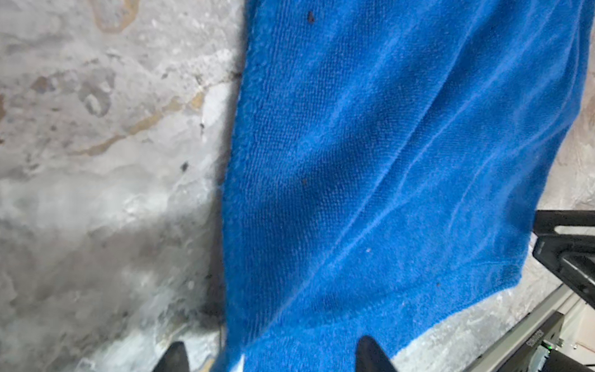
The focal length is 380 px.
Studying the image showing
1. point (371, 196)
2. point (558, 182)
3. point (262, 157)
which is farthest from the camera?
point (558, 182)

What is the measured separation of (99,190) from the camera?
8.7 cm

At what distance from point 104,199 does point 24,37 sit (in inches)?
1.46

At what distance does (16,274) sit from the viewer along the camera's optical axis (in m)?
0.08

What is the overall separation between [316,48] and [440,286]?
16.0cm

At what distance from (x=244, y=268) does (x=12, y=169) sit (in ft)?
0.22

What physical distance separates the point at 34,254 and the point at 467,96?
0.17 meters

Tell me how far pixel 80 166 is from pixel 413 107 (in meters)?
0.11

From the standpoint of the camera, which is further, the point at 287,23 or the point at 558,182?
the point at 558,182

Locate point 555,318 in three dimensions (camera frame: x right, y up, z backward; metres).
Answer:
(0.313, -0.147, -0.503)

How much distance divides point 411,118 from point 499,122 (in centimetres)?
9.0

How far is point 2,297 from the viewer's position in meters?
0.08

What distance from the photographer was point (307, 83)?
113 millimetres

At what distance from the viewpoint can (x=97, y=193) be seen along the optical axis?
0.09 meters

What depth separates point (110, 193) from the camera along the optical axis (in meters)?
0.09

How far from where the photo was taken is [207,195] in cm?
10.8

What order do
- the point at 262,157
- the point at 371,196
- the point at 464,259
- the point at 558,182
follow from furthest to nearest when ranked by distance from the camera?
1. the point at 558,182
2. the point at 464,259
3. the point at 371,196
4. the point at 262,157

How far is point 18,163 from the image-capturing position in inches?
2.91

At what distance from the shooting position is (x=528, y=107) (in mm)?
227

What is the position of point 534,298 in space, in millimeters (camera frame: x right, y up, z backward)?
(244, -107, -423)

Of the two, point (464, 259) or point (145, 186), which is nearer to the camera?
point (145, 186)

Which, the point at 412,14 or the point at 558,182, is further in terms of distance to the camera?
the point at 558,182

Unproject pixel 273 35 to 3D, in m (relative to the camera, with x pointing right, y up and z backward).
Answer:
(-0.007, 0.039, -0.102)
